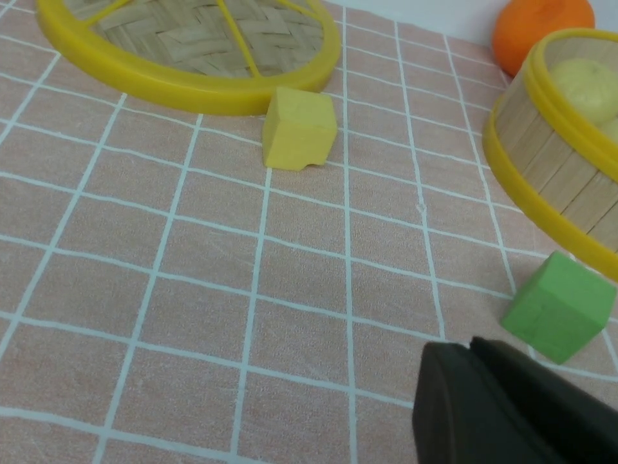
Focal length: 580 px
1. If you average the pixel positions of the green cube at (557, 312) and the flat woven lid, is the result to the right or left of the green cube at (557, 312)?
left
2. Rotate the picture 90 degrees anticlockwise: which edge, bottom or top, is the green cube at (557, 312) now closer to?
top
3. If the flat woven lid were pushed to the right in the image, would it end up nearer the photo's centre?
yes
